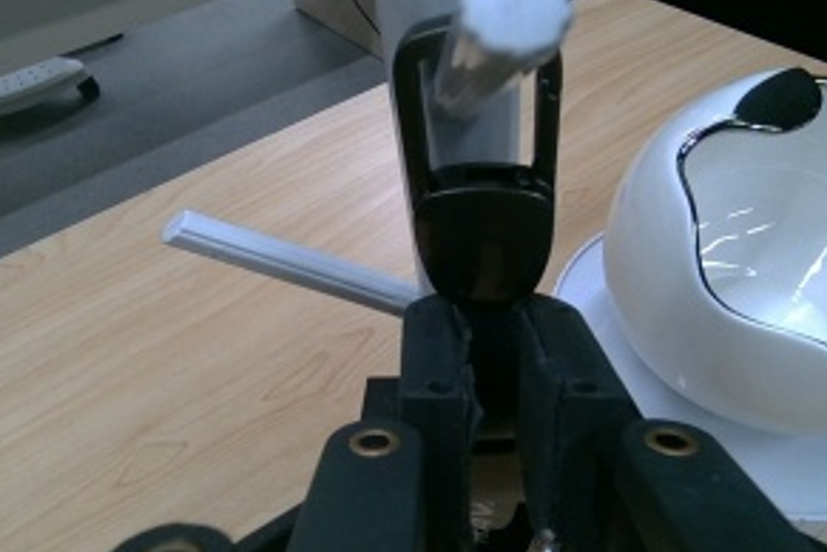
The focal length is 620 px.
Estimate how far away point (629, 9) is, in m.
0.503
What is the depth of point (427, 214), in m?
0.094
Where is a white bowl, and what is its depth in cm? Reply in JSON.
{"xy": [811, 231], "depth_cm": 26.2}
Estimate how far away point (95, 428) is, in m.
0.278
